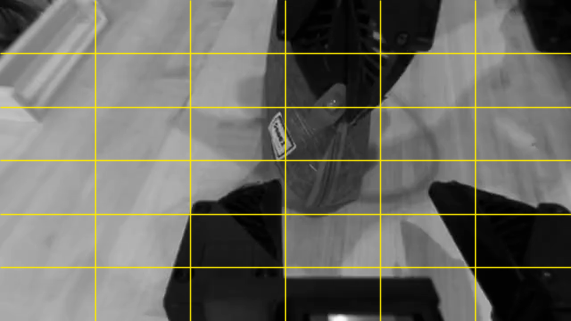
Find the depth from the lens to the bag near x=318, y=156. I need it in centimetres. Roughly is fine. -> It's about 23 cm away.
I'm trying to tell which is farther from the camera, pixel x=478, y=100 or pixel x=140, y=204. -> Pixel x=478, y=100, by depth.
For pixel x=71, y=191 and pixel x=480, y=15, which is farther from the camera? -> Pixel x=480, y=15.
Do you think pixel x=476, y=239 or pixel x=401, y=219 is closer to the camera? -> pixel x=476, y=239
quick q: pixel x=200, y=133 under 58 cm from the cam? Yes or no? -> yes
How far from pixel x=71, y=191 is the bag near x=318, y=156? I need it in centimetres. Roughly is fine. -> 23 cm
